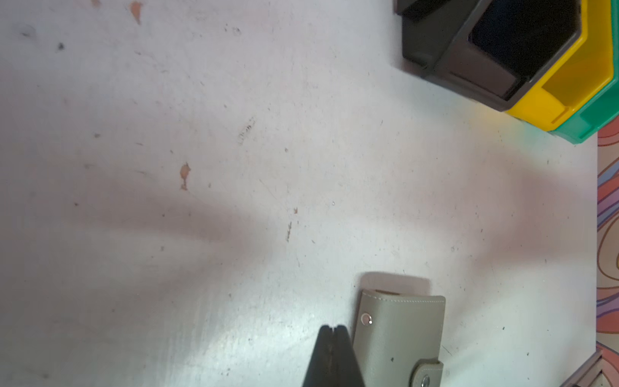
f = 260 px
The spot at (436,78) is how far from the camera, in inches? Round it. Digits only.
6

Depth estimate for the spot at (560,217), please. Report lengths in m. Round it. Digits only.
0.37

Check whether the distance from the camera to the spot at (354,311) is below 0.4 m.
Yes

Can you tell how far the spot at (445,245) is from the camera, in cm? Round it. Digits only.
21

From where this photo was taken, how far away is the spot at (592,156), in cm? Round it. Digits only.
48

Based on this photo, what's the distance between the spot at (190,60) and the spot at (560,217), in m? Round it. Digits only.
0.53

